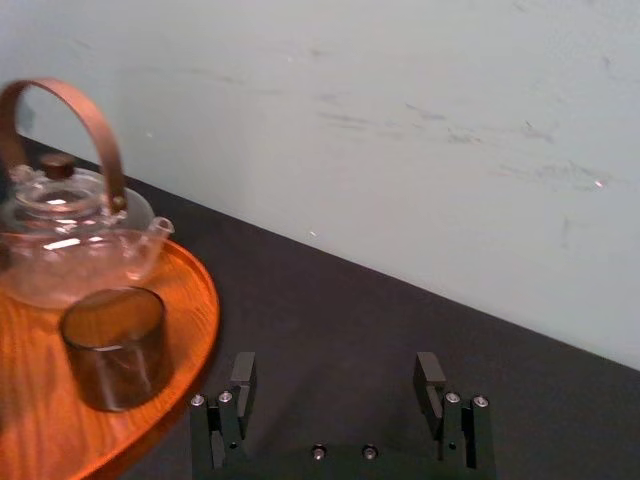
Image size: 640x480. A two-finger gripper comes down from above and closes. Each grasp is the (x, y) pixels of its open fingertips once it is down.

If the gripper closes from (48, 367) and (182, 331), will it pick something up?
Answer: Yes

